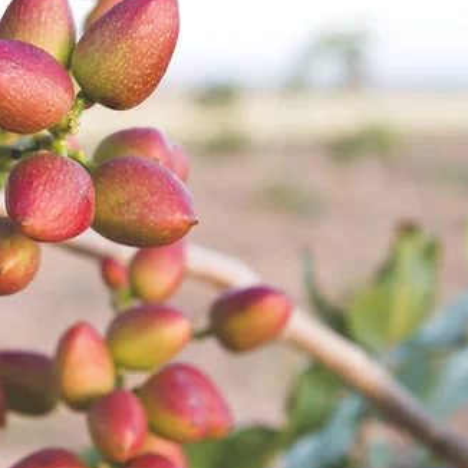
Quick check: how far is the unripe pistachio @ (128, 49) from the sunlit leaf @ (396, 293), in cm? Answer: 23.9
